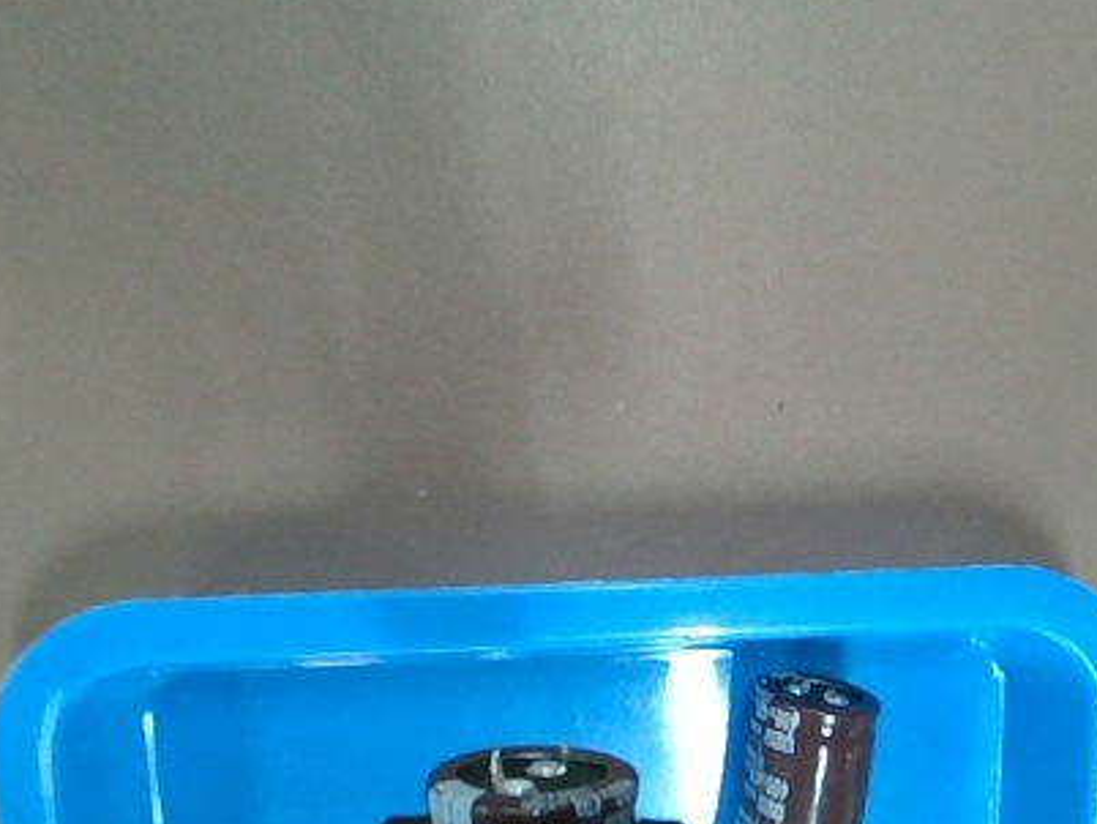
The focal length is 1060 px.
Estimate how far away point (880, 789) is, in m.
0.28
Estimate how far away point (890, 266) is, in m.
0.26
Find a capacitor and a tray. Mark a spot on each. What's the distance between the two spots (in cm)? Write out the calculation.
Capacitor: at (811, 727), depth ≈ 24.2 cm
Tray: at (203, 759), depth ≈ 26.2 cm
Offset in the image plane ≈ 14.8 cm
Depth offset = 26.2 − 24.2 = 2.0 cm
Straight-line distance = √(offset in the image plane² + depth offset²) = √(14.8² + 2.0²) = 14.9 cm
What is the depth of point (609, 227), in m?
0.25
